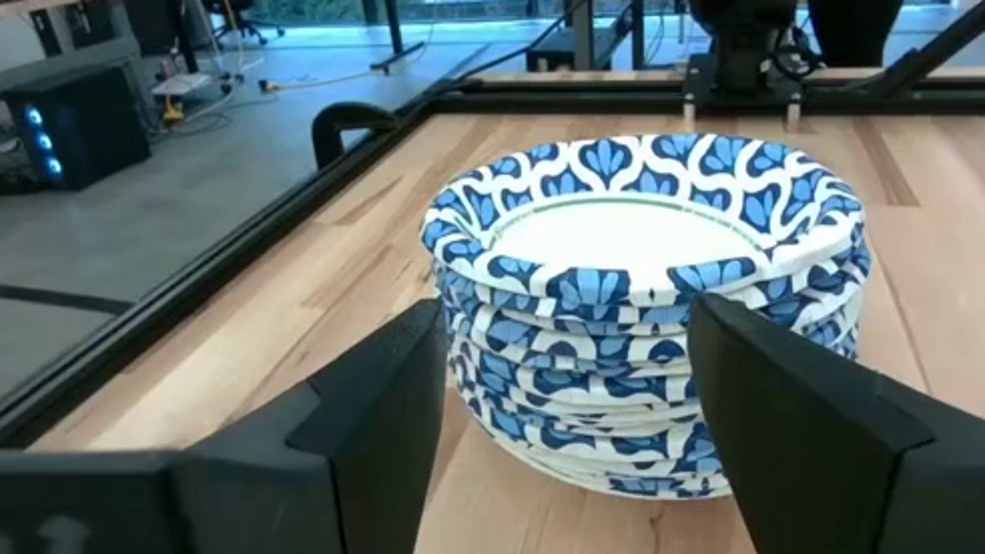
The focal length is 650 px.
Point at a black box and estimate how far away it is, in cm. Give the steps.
Location: (77, 117)
Opposite edges: (62, 80), (100, 177)
Size in the image = √((100 - 62)² + (177 - 80)²) = 104 px
Actual size ≈ 48.4 cm
Depth = focal length · actual size / size in the image = 650 · 48.4 / 104 = 302.5 cm
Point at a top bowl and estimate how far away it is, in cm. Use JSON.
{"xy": [646, 221], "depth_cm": 32.8}
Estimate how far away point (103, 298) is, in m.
2.124
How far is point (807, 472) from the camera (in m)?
0.071
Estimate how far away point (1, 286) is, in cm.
227.0
